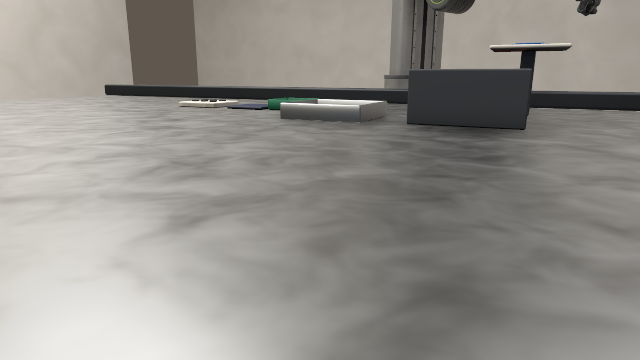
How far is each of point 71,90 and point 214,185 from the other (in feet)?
13.356

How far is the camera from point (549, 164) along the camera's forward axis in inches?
16.01

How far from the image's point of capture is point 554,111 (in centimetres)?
104.0

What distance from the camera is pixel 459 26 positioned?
401.8 cm

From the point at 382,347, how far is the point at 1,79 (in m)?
4.010

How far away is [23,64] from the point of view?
335.4 centimetres

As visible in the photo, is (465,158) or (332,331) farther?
(465,158)

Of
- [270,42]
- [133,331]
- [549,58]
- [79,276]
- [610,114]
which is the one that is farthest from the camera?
[270,42]

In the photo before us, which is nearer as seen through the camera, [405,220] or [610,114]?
[405,220]

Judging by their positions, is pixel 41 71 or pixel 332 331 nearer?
pixel 332 331

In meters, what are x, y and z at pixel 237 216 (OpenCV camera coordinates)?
(-0.049, 0.022, 0.253)

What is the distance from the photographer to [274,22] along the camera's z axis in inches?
189.77

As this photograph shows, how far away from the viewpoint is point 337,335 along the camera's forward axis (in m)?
0.137

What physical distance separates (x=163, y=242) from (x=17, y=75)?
3.942 metres

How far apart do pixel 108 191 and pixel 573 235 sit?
0.297 m

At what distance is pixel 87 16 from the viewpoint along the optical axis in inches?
149.35

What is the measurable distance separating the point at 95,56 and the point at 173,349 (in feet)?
14.543

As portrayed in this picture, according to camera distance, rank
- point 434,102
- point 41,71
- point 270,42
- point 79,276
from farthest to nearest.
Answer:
1. point 270,42
2. point 41,71
3. point 434,102
4. point 79,276

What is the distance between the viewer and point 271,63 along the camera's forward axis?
4.946 meters

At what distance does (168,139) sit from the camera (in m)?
0.559

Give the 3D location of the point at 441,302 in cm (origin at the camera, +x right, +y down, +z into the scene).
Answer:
(4.5, 4.5, 15.7)

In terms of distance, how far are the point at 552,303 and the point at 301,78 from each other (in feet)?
15.833

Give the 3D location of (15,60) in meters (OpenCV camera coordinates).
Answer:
(-2.348, -0.922, 3.298)
